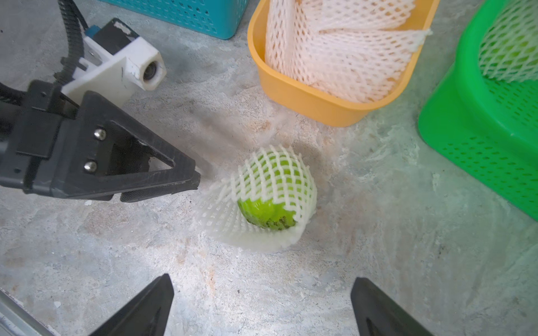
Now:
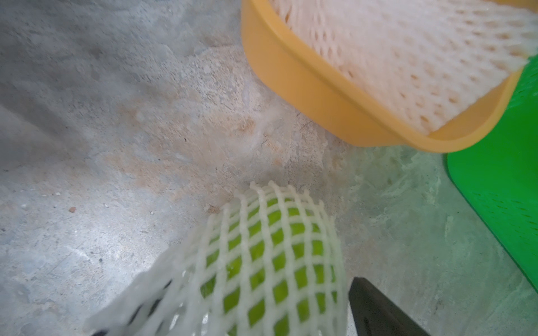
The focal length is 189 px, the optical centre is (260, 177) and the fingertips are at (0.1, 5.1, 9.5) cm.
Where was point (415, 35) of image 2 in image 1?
[345, 57]
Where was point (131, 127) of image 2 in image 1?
[206, 132]
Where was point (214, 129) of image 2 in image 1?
[247, 129]
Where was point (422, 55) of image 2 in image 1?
[350, 66]
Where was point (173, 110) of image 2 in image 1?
[226, 122]
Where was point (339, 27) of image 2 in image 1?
[310, 64]
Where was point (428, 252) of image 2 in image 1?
[419, 203]
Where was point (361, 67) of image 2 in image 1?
[322, 80]
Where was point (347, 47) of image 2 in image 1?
[315, 72]
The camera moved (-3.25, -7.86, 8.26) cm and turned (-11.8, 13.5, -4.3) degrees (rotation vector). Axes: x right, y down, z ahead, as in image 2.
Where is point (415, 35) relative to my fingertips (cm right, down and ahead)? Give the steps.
Match in image 1: (345, 57)
Lens distortion: small
Without the rotation = (345, 57) rotated by (11.8, -13.5, 4.3) degrees = (315, 14)
Parallax in x = 315 - 415 = -100 px
Pixels from centre = 315 - 260 = 55 px
Depth = (focal length × move right - pixels from centre × move ahead) / parallax = (189 × (-3.25) - 55 × 8.26) / (-100) = (-614.25 - 454.3) / (-100) = -1068.55 / (-100) = 10.7 cm
Right of the camera ≈ 8.8 cm
Down from the camera ≈ -7.6 cm
Offset = (right, down, depth) - fingertips = (8.8, -7.6, 10.7) - (0.1, 5.1, 9.5) = (8.7, -12.7, 1.2) cm
Between the fingers? no
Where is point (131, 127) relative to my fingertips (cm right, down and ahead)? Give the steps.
Match in image 1: (206, 132)
Lens distortion: small
Without the rotation = (206, 132) rotated by (11.8, -13.5, 4.3) degrees = (152, 74)
Parallax in y = 74 - 127 = -53 px
Pixels from centre = 74 - 177 = -103 px
Depth = (focal length × move down - pixels from centre × move ahead) / parallax = (189 × (-7.86) - (-103) × 8.26) / (-53) = (-1485.54 - (-850.78)) / (-53) = -634.76 / (-53) = 12.0 cm
Right of the camera ≈ -8.2 cm
Down from the camera ≈ -3.0 cm
Offset = (right, down, depth) - fingertips = (-8.2, -3.0, 12.0) - (0.1, 5.1, 9.5) = (-8.3, -8.1, 2.5) cm
Between the fingers? no
